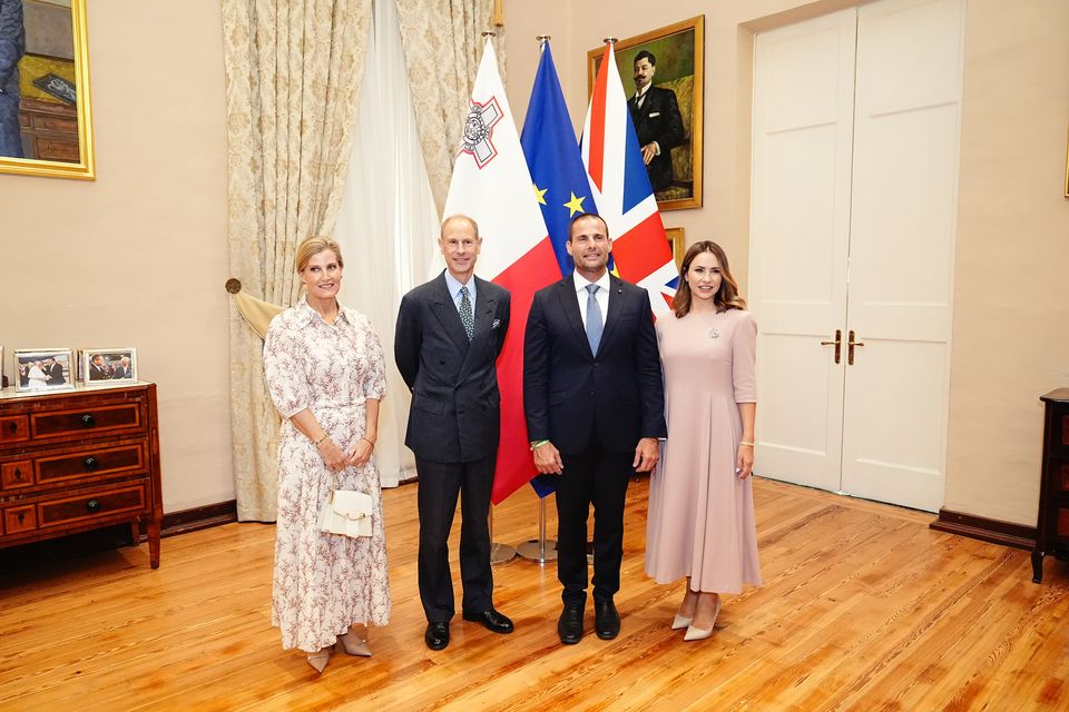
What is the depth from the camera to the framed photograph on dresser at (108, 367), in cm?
354.9
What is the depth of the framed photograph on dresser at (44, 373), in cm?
336.3
